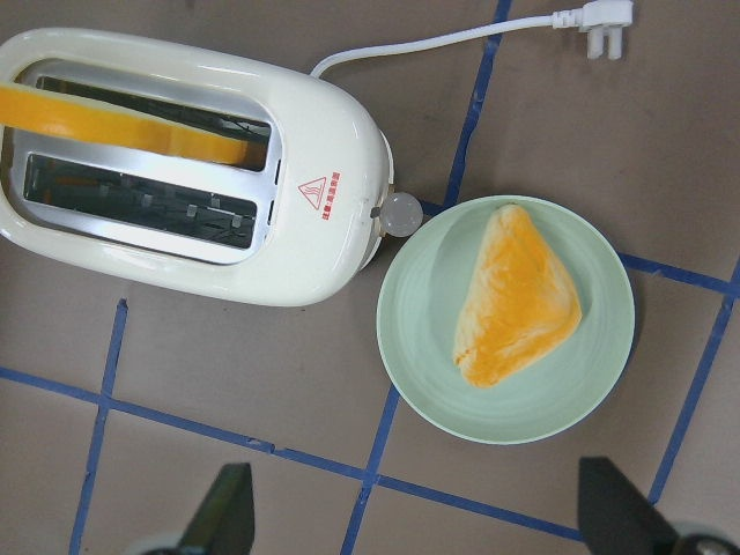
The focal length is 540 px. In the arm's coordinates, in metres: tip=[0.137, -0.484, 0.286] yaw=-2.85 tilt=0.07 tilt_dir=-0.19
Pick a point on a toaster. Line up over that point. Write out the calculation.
Toaster: pixel (275, 228)
Where the gripper would land: (410, 321)
Error right in the image ≈ -0.069 m
Error up in the image ≈ 0.075 m
Image right, in the arm's axes = (cos(yaw), sin(yaw)) = (cos(-2.85), sin(-2.85)) = (-0.958, -0.287)
Image up, in the arm's axes = (-sin(yaw), cos(yaw)) = (0.287, -0.958)
Move = error right × image right + error up × image up = -0.069 × (-0.958, -0.287) + 0.075 × (0.287, -0.958) = (0.088, -0.052) m
Target = tip + move = (0.137, -0.484) + (0.088, -0.052) = (0.225, -0.536) m
Length of the move = √(0.088² + (-0.052)²) = 0.102 m
Lined up before moving (within 0.02 m)? 0.102 ≥ 0.02, so no
